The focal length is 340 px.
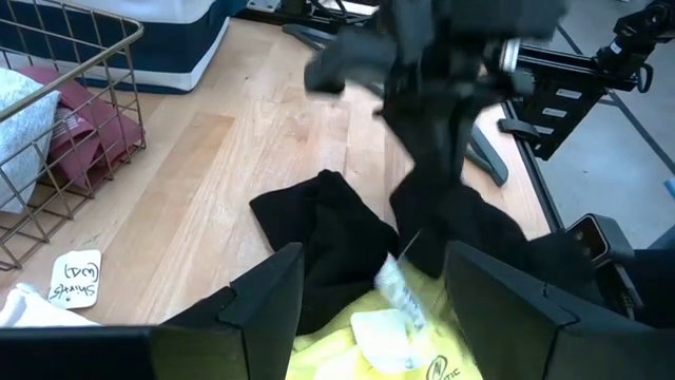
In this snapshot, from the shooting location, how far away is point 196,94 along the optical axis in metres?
0.443

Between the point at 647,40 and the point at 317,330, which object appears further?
the point at 647,40

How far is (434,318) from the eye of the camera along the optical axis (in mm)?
223

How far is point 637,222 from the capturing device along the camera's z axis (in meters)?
1.690

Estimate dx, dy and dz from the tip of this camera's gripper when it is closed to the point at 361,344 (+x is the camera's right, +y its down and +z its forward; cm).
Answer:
(0.2, 6.7, 8.5)

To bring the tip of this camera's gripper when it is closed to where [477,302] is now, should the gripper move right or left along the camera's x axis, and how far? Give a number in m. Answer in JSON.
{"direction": "right", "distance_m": 0.024}

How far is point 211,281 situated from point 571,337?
0.878 ft

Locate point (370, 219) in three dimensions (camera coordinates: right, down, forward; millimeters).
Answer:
(24, 20, 273)

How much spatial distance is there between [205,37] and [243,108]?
0.316 feet

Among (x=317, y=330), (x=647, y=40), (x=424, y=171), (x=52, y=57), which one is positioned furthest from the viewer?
(x=647, y=40)

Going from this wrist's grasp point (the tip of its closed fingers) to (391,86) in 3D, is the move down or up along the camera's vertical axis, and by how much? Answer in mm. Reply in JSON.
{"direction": "up", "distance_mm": 89}

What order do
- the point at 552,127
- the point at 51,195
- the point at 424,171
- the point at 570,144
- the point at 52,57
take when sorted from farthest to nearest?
the point at 570,144 → the point at 552,127 → the point at 52,57 → the point at 51,195 → the point at 424,171

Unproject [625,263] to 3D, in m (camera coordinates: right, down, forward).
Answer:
(0.248, 0.061, 0.293)

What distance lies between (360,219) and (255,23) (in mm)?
497

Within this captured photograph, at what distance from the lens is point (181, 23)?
0.360m

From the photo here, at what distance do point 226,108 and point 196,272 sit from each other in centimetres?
23.2

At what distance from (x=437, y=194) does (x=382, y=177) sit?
0.151 m

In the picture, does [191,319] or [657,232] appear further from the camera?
[657,232]

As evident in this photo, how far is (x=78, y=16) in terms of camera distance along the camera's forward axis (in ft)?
1.112

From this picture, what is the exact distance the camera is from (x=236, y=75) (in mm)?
486

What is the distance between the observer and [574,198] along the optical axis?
5.696 feet

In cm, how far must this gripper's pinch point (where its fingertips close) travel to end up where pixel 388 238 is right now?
14.9

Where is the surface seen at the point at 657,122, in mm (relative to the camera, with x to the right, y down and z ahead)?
(2258, -501, 2406)

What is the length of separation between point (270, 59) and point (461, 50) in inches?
14.67

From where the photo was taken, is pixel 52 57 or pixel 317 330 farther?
pixel 52 57

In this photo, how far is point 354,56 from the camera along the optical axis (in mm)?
177

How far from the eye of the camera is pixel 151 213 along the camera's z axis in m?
0.311
